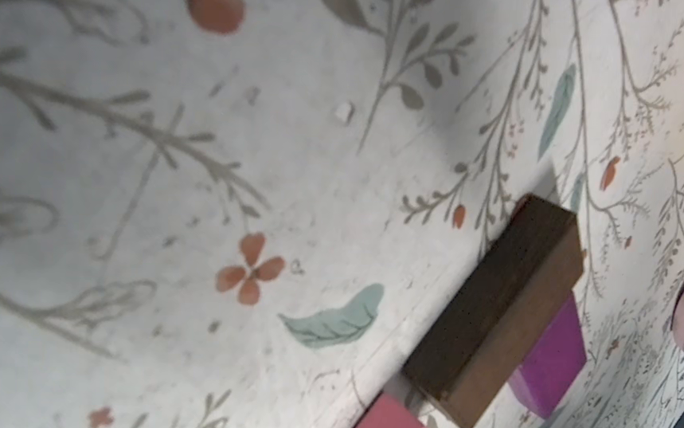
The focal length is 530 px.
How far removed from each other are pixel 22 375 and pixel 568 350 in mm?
164

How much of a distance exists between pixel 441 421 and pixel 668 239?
173 millimetres

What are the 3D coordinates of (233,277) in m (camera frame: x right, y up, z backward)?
(-0.018, -0.011, -0.091)

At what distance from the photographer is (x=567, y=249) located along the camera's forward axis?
0.471 feet

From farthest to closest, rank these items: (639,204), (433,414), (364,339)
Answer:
(639,204) > (433,414) > (364,339)

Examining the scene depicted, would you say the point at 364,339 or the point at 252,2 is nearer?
the point at 252,2

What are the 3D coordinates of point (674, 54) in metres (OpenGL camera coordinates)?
(0.111, 0.049, -0.181)

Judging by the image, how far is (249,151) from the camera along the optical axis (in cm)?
8.5

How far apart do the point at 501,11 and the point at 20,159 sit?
90mm

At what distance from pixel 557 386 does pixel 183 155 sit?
6.40 inches

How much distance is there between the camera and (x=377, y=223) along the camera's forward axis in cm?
11.1

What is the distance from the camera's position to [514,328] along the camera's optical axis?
0.140 metres

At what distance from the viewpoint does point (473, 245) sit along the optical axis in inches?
5.46

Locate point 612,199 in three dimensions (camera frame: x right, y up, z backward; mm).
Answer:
(100, 4, -194)

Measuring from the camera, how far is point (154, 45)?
0.232 ft

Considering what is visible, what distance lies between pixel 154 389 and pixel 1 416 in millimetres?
22

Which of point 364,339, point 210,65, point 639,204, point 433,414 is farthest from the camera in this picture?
point 639,204

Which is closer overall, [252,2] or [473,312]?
[252,2]

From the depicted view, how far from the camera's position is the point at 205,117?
0.256ft

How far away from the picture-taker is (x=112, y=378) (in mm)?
82

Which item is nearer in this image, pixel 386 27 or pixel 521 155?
pixel 386 27

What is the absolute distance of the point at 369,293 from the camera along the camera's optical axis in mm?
117

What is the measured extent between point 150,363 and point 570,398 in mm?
238
